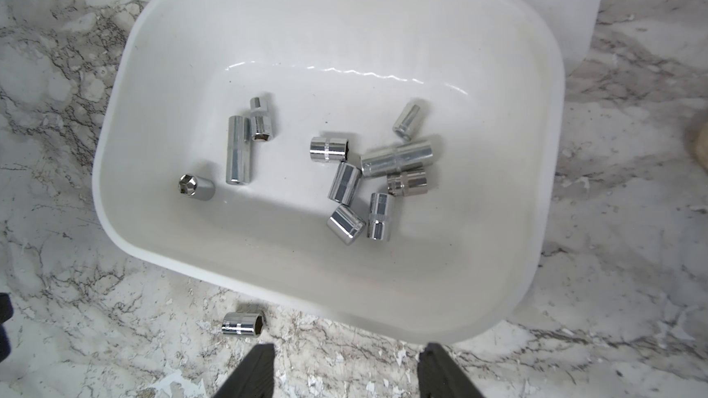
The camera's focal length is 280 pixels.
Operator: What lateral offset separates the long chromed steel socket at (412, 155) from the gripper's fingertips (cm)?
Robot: 4.8cm right
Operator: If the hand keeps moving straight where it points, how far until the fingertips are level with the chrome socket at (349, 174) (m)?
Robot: 0.116m
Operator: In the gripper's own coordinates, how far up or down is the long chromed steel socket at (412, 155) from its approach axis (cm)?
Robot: 3.4cm up
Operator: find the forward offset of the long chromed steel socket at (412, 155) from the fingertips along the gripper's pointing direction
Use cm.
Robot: 11.6cm
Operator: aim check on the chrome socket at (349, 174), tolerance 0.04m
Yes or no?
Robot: yes
